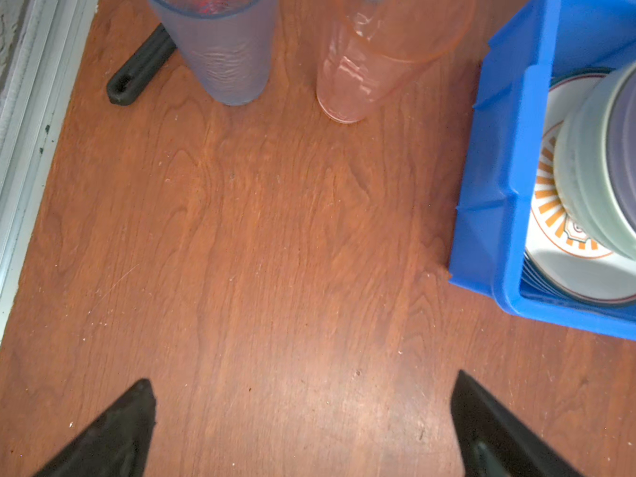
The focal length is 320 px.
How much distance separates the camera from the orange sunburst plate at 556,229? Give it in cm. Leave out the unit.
28.8
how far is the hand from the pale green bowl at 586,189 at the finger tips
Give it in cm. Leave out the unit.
26.3
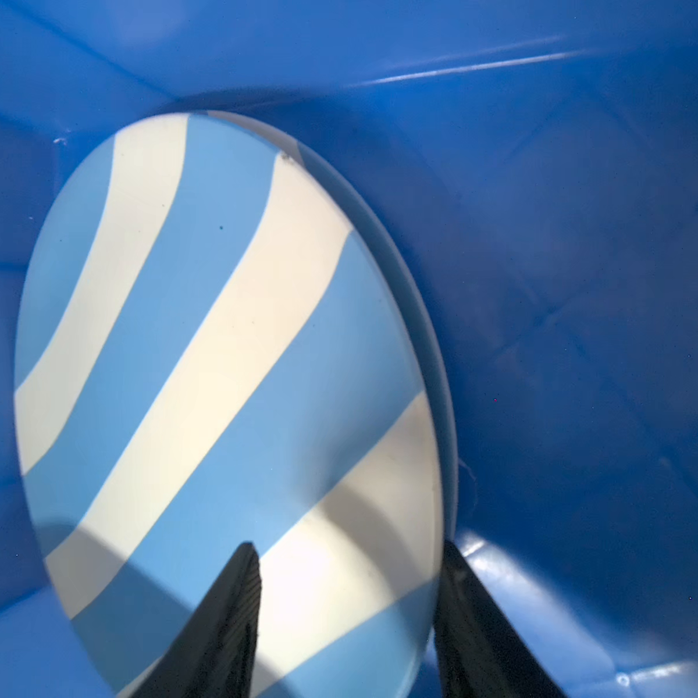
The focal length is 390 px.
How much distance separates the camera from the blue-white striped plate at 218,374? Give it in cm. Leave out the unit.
13.1
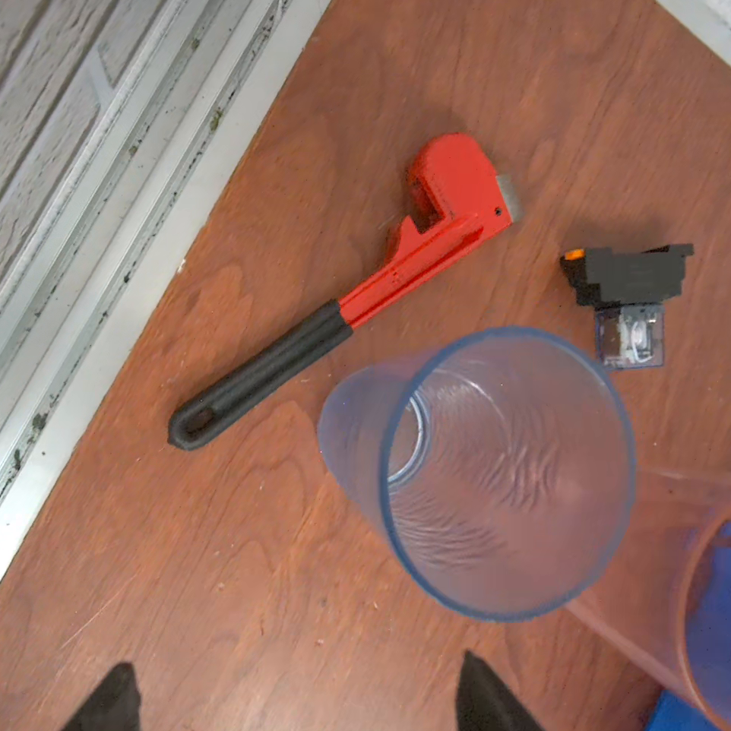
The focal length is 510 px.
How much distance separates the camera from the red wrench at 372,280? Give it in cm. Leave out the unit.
27.6
